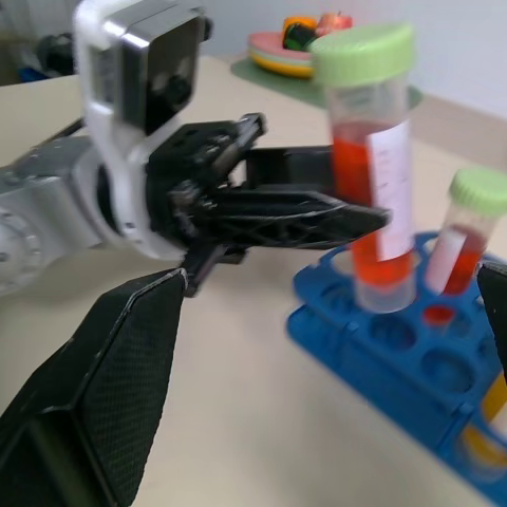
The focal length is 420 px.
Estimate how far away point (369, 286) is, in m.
0.209
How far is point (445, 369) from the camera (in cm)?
22.3
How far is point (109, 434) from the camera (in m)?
0.062
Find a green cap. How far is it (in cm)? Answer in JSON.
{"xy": [371, 53], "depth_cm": 13.5}
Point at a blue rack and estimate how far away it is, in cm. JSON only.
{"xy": [428, 375], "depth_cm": 21.7}
